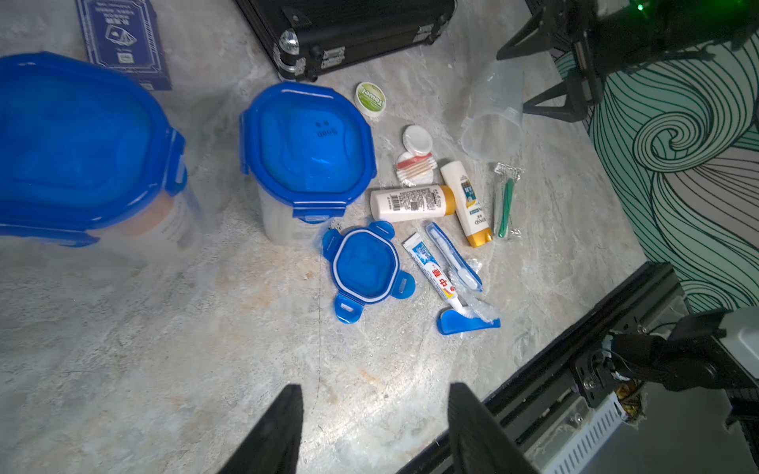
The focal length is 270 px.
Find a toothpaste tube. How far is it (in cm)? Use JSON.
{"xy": [415, 245], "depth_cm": 35.1}
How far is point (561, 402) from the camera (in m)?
0.39
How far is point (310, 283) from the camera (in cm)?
29.3
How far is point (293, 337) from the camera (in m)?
0.28
